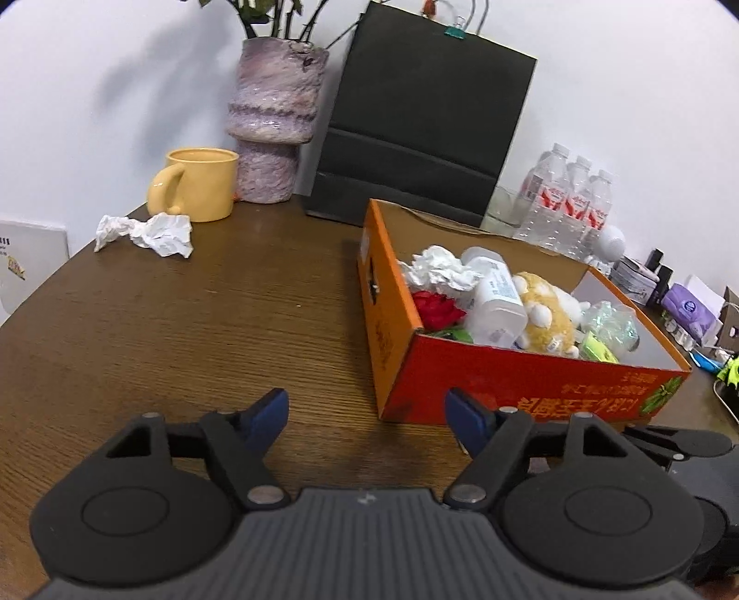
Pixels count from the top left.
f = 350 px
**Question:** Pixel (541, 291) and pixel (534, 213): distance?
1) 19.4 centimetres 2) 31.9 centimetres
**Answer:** 2

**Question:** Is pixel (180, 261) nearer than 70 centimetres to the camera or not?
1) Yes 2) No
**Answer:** 1

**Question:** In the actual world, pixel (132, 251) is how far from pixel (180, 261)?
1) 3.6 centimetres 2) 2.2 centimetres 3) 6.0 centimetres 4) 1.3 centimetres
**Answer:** 3

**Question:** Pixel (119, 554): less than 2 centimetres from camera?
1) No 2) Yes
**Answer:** 1

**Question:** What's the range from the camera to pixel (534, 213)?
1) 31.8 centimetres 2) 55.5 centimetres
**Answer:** 2

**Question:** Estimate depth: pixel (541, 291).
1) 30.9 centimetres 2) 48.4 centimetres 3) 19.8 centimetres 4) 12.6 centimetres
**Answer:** 1

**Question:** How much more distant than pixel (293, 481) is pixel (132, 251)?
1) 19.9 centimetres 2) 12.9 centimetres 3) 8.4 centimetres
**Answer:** 2

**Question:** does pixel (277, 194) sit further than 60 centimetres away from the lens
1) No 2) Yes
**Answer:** 1

